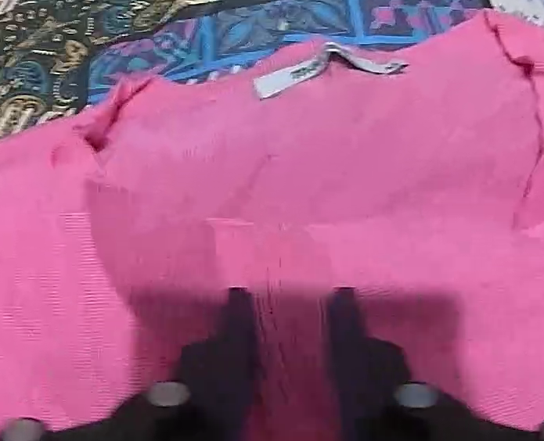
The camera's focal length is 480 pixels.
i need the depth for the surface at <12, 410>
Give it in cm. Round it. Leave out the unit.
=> 13
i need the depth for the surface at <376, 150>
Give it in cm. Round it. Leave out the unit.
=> 15
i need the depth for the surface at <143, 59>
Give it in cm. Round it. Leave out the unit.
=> 21
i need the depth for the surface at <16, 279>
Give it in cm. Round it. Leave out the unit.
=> 14
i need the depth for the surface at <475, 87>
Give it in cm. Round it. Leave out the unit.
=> 16
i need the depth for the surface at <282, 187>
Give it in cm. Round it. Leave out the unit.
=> 15
